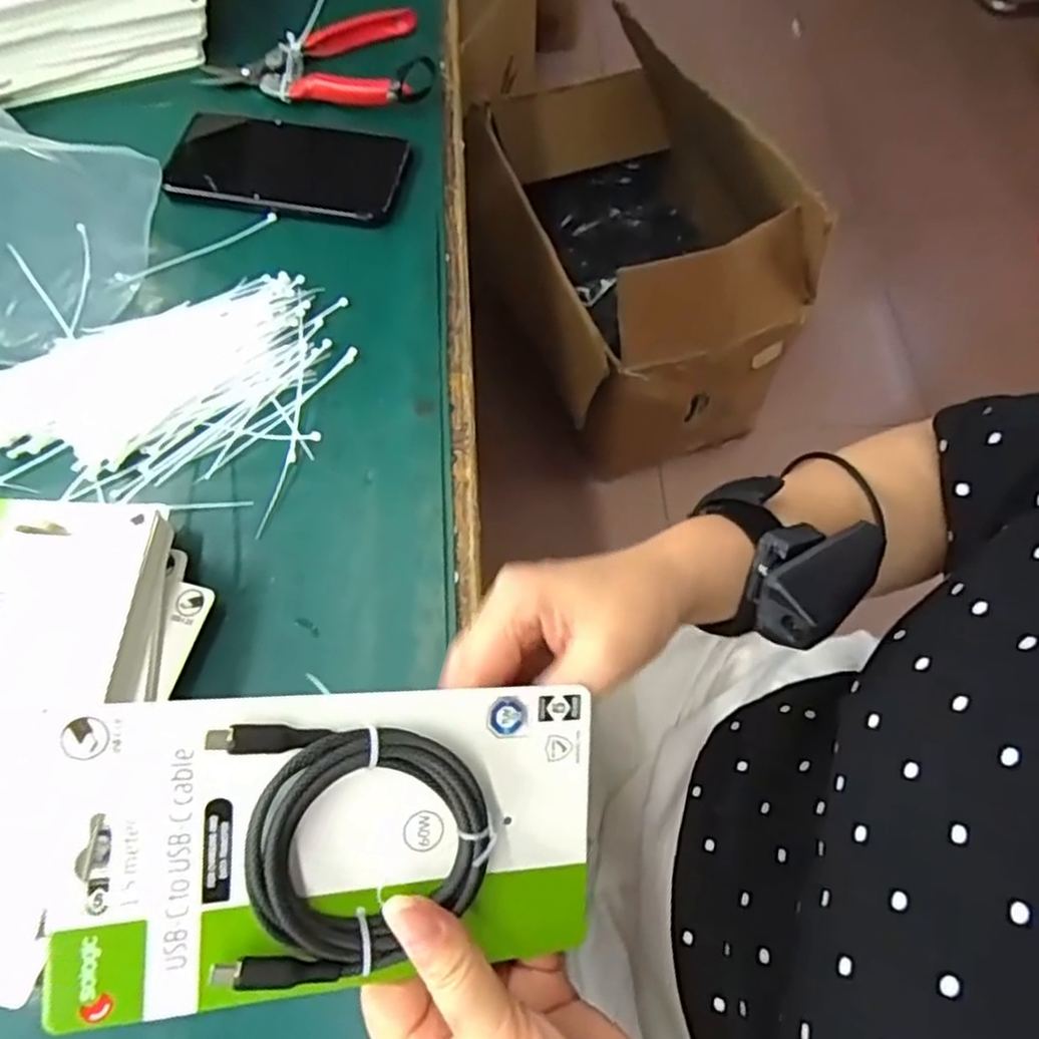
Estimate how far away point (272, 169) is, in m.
0.475
